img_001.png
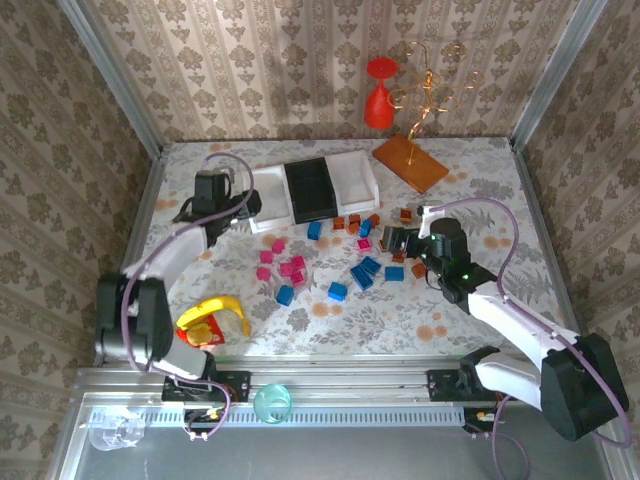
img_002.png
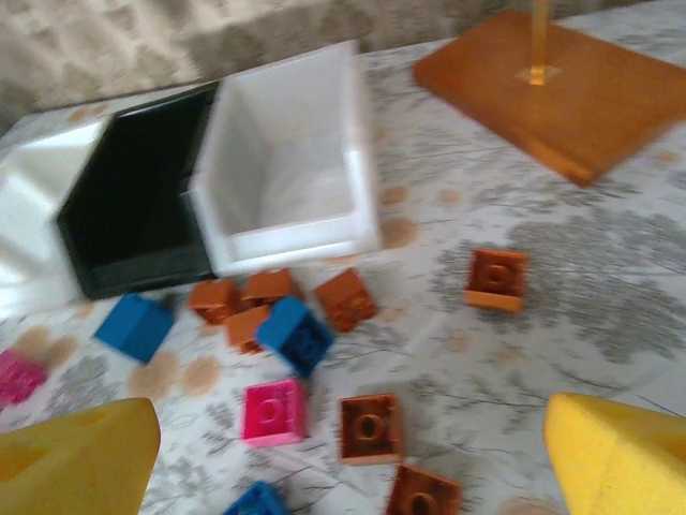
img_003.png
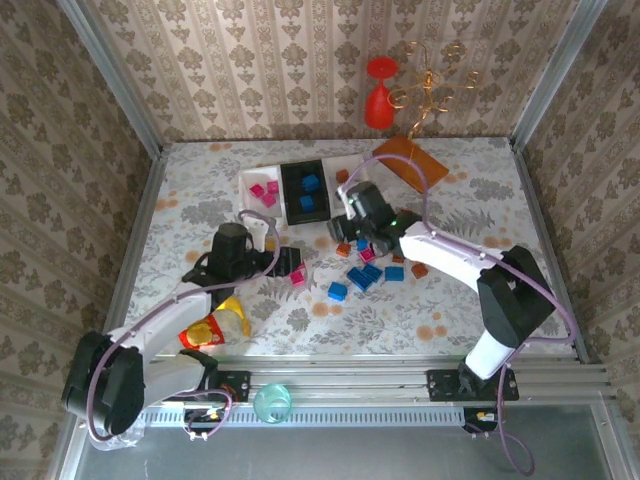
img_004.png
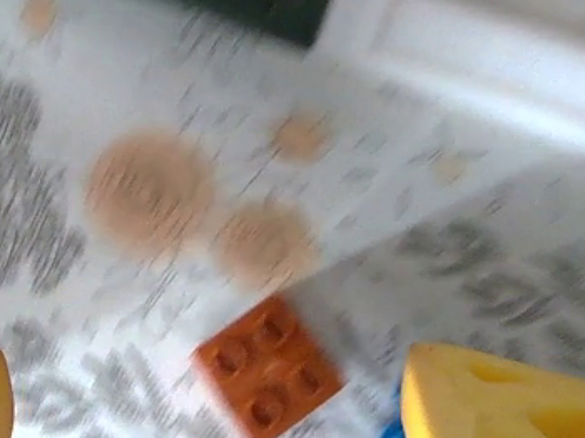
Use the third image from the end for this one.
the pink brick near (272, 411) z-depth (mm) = 244
